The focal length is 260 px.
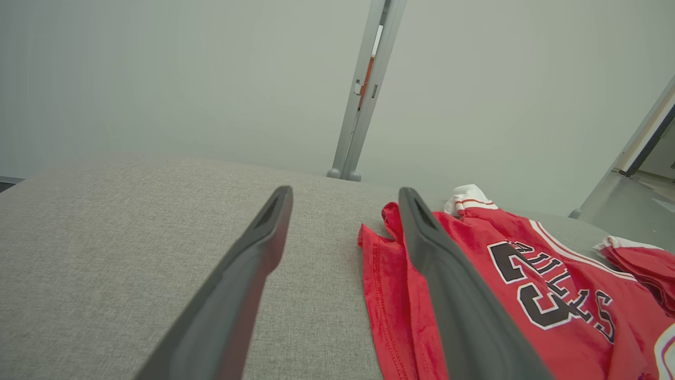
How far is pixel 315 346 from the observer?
0.193 meters

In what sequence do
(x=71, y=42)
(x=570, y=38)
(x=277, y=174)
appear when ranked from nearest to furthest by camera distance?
(x=277, y=174)
(x=71, y=42)
(x=570, y=38)

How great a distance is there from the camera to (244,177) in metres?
0.386

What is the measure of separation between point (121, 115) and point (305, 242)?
26.19 inches

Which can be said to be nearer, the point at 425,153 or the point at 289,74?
the point at 289,74

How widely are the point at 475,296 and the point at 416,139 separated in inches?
29.59

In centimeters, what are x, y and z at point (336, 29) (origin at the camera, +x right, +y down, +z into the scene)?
(-0.2, -35.8, 60.1)

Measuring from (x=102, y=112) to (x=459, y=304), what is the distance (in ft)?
2.831

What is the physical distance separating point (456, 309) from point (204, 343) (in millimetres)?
57

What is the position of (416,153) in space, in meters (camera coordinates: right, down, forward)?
(0.245, -0.088, 0.792)

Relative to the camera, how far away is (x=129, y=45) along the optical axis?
22.20 inches

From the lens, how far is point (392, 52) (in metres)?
0.641

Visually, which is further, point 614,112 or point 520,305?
point 614,112

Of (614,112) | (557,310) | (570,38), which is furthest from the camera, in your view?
(614,112)

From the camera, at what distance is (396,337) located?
0.210 meters

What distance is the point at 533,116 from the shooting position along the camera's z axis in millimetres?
776

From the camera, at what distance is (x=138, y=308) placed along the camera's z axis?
0.188m

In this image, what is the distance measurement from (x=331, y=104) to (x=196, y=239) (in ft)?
1.712

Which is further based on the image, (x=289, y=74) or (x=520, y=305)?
(x=289, y=74)

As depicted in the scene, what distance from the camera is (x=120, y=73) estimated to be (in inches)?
23.16

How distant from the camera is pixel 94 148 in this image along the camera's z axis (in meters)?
0.660

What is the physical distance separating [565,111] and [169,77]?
44.52 inches

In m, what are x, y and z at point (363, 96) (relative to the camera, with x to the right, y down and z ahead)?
(0.069, -0.230, 0.690)
